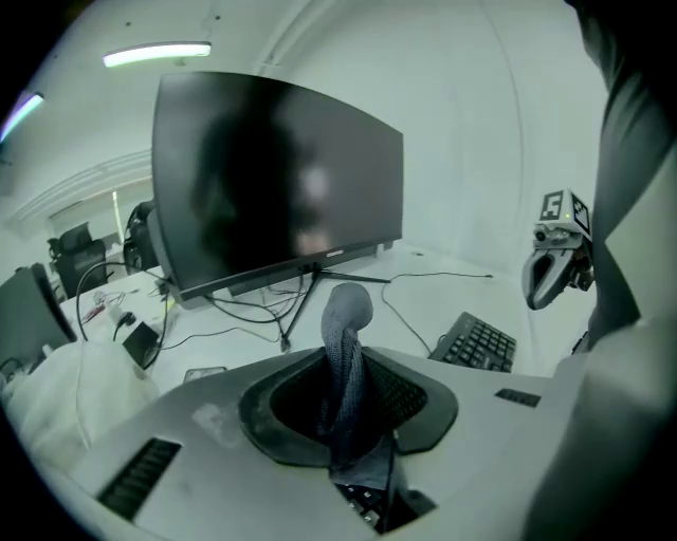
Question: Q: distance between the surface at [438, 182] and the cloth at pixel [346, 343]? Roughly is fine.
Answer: 893 millimetres.

